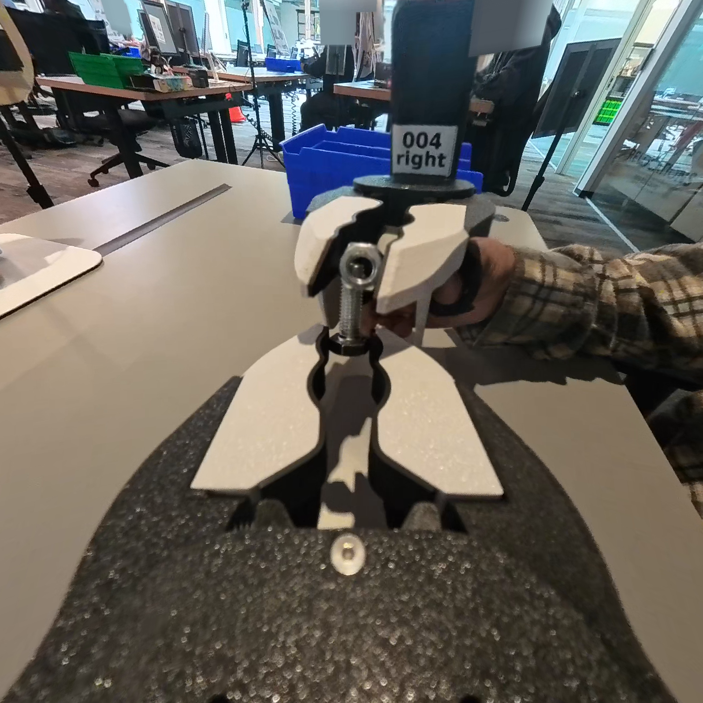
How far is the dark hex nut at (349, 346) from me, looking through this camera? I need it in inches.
4.9 in
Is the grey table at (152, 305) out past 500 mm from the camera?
no
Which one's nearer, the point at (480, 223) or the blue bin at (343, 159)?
the point at (480, 223)
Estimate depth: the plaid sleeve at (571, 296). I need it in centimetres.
22.3 cm
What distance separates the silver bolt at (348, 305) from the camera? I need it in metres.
0.116 m
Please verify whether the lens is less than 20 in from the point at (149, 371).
yes
